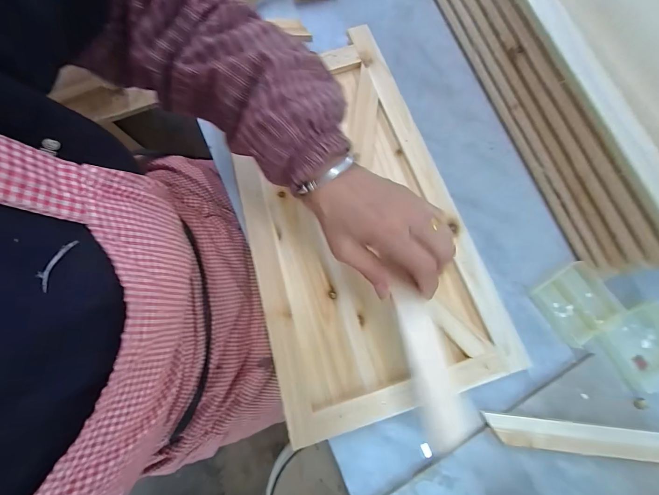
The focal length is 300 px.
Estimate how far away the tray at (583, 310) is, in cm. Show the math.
Endpoints: (550, 276), (596, 333)
True span ≈ 8.2 cm
Span in pixels = √((596 − 550)² + (333 − 276)²) = 73 px
Distance from the camera = focal length × true span / span in pixels = 300 × 8.2 / 73 = 33.7 cm
